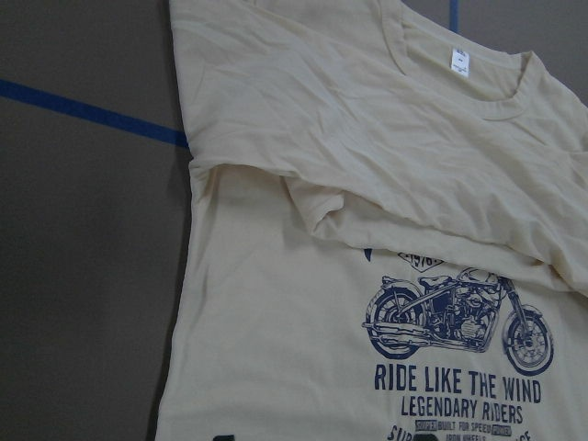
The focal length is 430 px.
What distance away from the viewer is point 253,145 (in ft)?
0.84

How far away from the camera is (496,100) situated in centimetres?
39.3

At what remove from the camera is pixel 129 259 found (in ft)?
0.79

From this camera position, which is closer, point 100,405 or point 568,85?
point 100,405

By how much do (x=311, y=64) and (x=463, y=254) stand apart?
186 mm

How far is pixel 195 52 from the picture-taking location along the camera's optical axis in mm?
284

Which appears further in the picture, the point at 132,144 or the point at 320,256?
the point at 320,256

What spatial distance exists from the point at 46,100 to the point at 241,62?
0.405 feet

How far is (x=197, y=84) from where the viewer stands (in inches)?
10.94

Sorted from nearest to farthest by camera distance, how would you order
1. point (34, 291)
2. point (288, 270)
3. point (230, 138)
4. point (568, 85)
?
1. point (34, 291)
2. point (230, 138)
3. point (288, 270)
4. point (568, 85)

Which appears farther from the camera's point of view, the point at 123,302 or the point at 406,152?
the point at 406,152

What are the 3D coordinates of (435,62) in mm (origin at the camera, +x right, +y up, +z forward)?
(123, 140, 373)

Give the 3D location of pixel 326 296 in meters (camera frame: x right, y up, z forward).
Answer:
(0.021, -0.049, 0.284)

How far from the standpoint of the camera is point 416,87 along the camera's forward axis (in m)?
0.35

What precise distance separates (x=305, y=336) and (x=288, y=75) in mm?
181

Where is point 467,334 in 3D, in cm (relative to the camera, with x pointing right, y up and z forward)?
(13.1, -8.5, 32.3)

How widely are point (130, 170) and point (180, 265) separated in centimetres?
6.4

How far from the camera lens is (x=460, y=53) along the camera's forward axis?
1.275 feet

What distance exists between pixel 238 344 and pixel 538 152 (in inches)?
13.05

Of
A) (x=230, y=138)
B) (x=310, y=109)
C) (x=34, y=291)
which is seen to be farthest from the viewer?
(x=310, y=109)

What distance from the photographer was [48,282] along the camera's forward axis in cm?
22.5

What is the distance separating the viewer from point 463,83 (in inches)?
15.03

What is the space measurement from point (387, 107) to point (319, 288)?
0.515 ft
